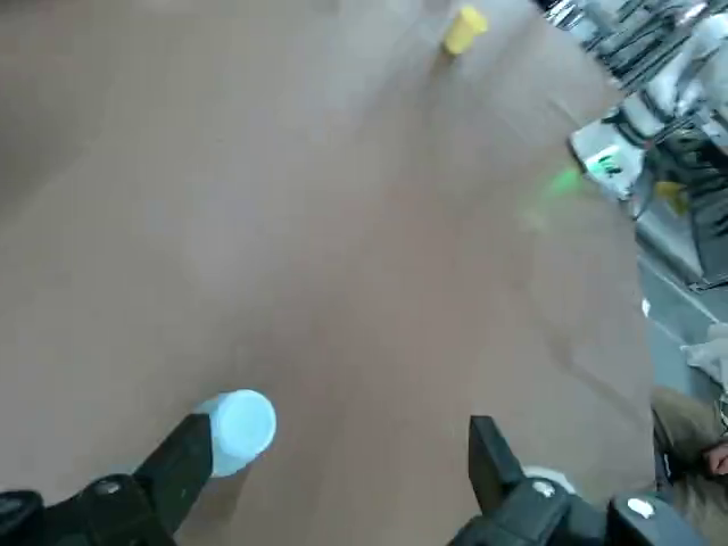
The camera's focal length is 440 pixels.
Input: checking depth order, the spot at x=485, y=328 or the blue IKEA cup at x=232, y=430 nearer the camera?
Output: The blue IKEA cup at x=232, y=430
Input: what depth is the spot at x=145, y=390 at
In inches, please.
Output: 16.8 inches
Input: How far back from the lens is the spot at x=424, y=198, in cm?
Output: 76.7 centimeters
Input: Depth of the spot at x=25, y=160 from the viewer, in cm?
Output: 46.2 centimeters
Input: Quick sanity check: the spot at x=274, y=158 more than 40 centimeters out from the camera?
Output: Yep
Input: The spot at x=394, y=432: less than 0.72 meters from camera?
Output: Yep
